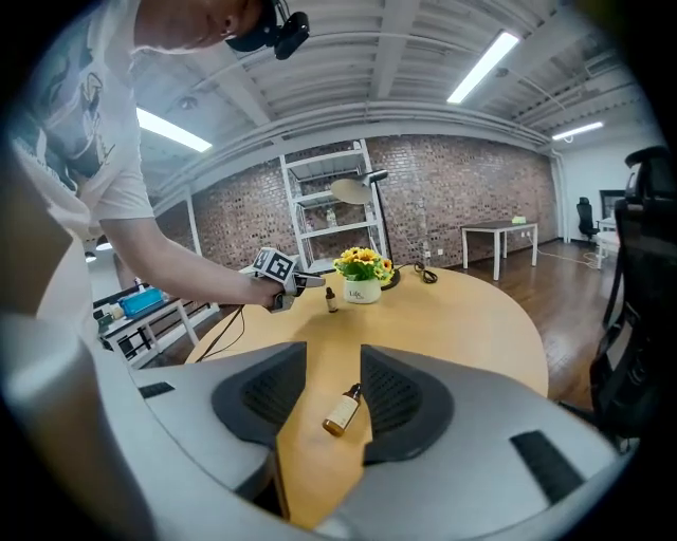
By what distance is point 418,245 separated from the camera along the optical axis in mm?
2393

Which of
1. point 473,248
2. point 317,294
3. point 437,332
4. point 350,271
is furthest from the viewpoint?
point 473,248

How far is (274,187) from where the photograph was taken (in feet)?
7.714

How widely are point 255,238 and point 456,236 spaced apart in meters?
3.442

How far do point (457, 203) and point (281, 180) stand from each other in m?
2.956

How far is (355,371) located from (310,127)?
2.721 meters

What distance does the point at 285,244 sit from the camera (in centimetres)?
251.7

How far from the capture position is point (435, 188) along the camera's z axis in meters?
2.194

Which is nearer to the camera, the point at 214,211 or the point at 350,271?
the point at 350,271

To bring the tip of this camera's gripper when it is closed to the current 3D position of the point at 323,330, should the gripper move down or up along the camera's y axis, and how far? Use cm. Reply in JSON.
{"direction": "down", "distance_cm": 12.2}

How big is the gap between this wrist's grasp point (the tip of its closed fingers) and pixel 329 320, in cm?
36.2

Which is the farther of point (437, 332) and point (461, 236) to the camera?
point (461, 236)

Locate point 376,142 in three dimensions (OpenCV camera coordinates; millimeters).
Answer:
(654, -1965, 2119)

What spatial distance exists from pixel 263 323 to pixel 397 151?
286.9 cm

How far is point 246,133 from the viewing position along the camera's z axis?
5.327ft

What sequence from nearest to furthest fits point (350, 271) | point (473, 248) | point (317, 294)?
point (350, 271), point (317, 294), point (473, 248)

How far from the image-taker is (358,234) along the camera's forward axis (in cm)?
241.2

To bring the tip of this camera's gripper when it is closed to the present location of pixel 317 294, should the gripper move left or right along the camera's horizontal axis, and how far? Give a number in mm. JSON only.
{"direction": "left", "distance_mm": 67}

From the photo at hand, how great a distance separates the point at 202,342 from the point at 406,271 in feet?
2.885

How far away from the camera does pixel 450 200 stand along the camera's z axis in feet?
7.256

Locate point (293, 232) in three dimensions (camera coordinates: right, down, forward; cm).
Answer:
(-66.2, -51.8, 247.2)

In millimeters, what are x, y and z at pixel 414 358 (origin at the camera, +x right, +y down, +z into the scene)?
(45, 53, 77)

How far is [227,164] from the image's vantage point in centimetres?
223.7

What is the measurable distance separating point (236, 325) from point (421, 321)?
0.596 metres

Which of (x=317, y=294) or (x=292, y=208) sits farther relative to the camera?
(x=292, y=208)

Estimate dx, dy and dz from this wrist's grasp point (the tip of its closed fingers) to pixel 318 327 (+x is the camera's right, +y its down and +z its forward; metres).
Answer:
(-0.038, 0.120, 0.320)

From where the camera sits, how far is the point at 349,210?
234.7 centimetres
